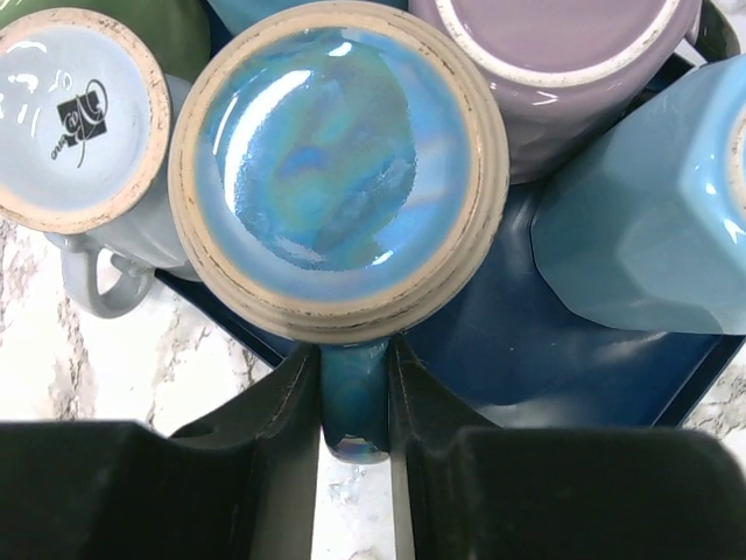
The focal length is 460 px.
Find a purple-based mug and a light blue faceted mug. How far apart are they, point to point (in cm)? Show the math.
Purple-based mug: at (563, 64), depth ≈ 12.7 cm
Light blue faceted mug: at (338, 163), depth ≈ 10.6 cm
Offset in the image plane ≈ 7.0 cm
Depth offset = 12.7 − 10.6 = 2.1 cm
Straight-line distance = √(offset in the image plane² + depth offset²) = √(7.0² + 2.1²) = 7.3 cm
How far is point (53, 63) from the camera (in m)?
0.134
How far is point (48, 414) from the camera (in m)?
0.236
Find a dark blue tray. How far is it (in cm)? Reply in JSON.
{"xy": [532, 364], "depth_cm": 21.0}
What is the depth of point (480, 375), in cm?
21.2
